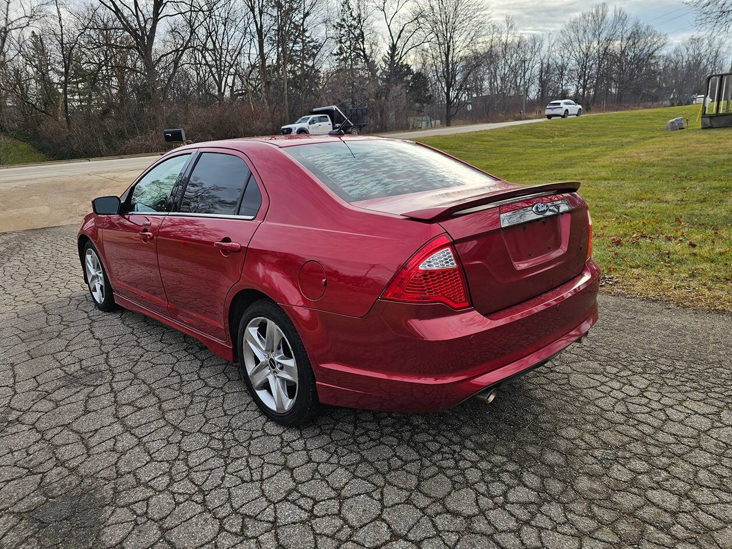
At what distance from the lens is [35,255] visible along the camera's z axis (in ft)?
25.5

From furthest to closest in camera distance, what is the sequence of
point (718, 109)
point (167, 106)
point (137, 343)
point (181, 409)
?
point (167, 106), point (718, 109), point (137, 343), point (181, 409)

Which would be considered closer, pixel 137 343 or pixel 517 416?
pixel 517 416

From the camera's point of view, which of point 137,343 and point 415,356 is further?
point 137,343

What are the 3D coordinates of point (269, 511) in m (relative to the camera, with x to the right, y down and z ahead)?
(-0.44, 1.08, 2.28)

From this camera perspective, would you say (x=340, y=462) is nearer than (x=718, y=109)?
Yes

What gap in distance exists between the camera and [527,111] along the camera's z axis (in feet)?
220

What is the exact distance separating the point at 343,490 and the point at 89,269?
13.5ft

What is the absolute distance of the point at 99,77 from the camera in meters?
34.5

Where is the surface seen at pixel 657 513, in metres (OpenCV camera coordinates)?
(1.25, 1.02, 2.14)

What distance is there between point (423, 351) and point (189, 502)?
51.8 inches

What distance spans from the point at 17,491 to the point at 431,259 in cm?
234

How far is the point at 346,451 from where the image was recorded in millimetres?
2699

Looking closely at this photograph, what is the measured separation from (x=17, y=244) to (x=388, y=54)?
5078cm

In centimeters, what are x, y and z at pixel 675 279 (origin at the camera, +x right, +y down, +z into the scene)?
(320, 5, 519)

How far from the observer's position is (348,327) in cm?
238

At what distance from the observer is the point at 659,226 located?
23.8 ft

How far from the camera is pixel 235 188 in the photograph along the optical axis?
3.21 m

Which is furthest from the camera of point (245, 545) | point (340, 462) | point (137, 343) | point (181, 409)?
point (137, 343)

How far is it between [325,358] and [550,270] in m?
1.27

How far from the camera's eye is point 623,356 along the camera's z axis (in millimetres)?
3618

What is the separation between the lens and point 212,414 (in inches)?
123

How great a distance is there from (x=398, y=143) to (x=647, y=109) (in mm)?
61029
